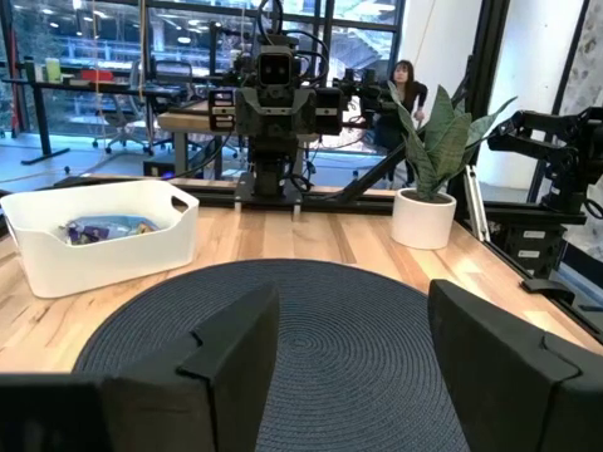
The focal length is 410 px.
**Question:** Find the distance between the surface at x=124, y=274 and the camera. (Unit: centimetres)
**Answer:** 48.0 centimetres.

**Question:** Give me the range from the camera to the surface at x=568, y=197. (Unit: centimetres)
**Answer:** 80.8 centimetres.

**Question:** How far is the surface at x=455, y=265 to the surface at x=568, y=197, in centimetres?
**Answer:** 40.5 centimetres.

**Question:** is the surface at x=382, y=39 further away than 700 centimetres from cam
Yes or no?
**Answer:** No.

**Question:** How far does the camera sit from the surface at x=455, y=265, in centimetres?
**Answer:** 59.1 centimetres.

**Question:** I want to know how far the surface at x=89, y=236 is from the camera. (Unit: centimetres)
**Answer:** 52.6 centimetres.

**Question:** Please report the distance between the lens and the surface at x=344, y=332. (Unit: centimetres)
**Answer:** 41.3 centimetres.

